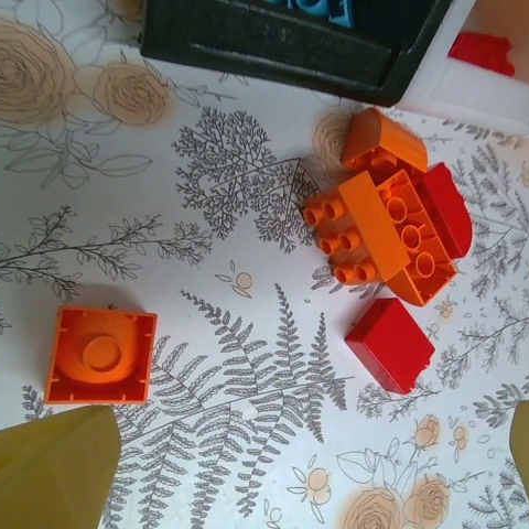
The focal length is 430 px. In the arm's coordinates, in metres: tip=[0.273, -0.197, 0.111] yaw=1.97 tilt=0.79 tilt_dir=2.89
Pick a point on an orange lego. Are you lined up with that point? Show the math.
Orange lego: at (100, 355)
Spot straight below the gripper: (190, 380)
Offset right in the picture ≈ -0.036 m
Offset up in the picture ≈ 0.012 m
Picture right, in the arm's axes = (cos(yaw), sin(yaw)) = (cos(1.97), sin(1.97)) = (-0.389, 0.921)
Picture up, in the arm's axes = (-sin(yaw), cos(yaw)) = (-0.921, -0.389)
Move = offset right × picture right + offset up × picture up = -0.036 × (-0.389, 0.921) + 0.012 × (-0.921, -0.389) = (0.003, -0.038) m
Goal = tip + move = (0.273, -0.197) + (0.003, -0.038) = (0.276, -0.235) m
Length of the move = √(0.003² + (-0.038)²) = 0.038 m
Lined up (within 0.02 m)? 0.038 ≥ 0.02, so no
